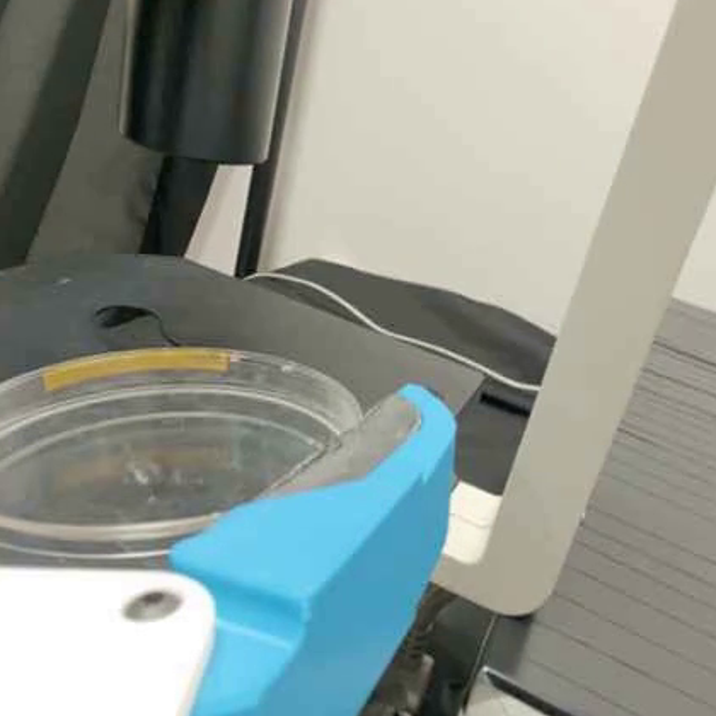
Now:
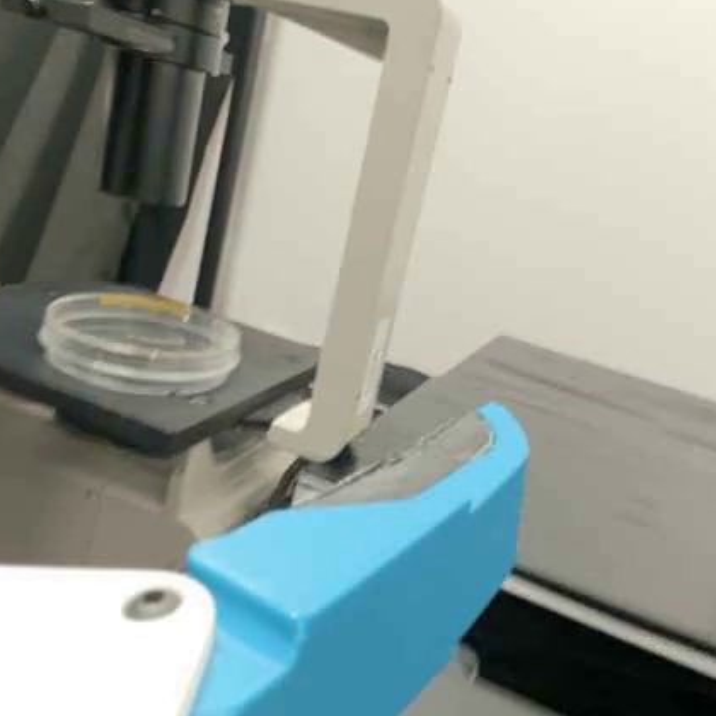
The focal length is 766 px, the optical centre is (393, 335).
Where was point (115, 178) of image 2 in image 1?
[149, 118]
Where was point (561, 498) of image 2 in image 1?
out of view
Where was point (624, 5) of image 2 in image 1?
out of view
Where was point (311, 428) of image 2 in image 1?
[492, 566]
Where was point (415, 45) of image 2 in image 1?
out of view
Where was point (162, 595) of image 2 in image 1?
on the gripper
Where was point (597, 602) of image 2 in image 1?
out of view
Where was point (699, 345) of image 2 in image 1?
out of view
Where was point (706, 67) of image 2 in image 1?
out of view
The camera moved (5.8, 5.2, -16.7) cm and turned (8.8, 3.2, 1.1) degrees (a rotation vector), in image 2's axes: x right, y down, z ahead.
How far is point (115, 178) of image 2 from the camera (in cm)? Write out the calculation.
Same point in image 1: (149, 118)
Lens distortion: small
Corrected for the turn = (149, 118) rotated by (-8.8, -3.2, -1.1) degrees = (106, 243)
Shift in y = 243 − 178 = 65 px
Pixels from centre = 243 − 335 = -92 px
Depth = (focal length × move down − pixels from centre × move ahead) ÷ shift = (766 × 5.2 − (-92) × (-16.7)) ÷ 65 = (3983.2 − 1536.4) ÷ 65 = 2446.8 ÷ 65 = 37.6 cm
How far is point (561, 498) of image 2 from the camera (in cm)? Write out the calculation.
Same point in image 1: out of view, so can't triangulate
Depth ≈ 42.7 cm
